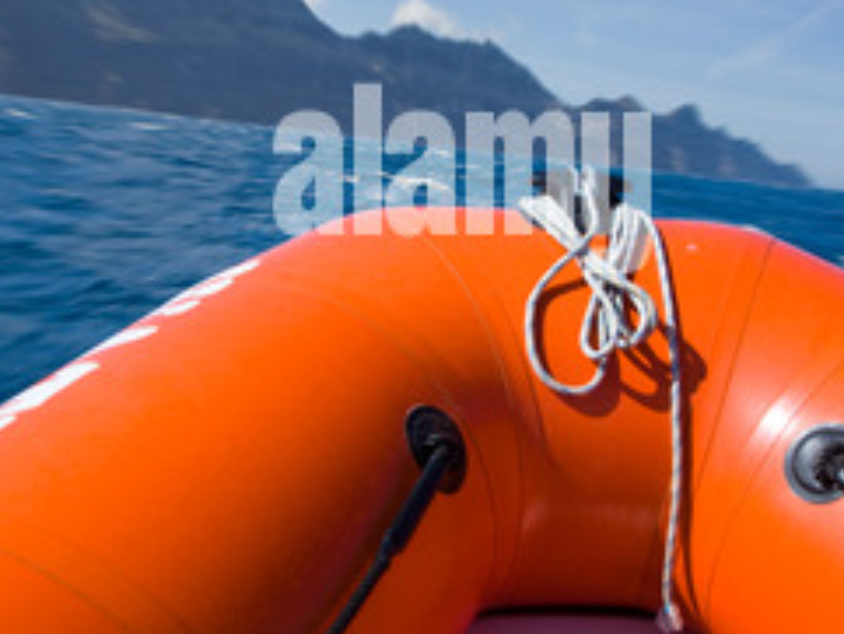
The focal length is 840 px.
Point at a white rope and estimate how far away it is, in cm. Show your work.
Pixel: (618, 327)
Edges: (576, 169), (681, 628)
Size in the image = sqrt((681 - 576)^2 + (628 - 169)^2) = 471 px
True size: about 46.1 cm
Depth = focal length * true size / size in the image = 840 * 46.1 / 471 = 82.2 cm
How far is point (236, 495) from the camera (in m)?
0.612
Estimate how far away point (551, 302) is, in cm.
83.9
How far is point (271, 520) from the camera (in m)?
0.616
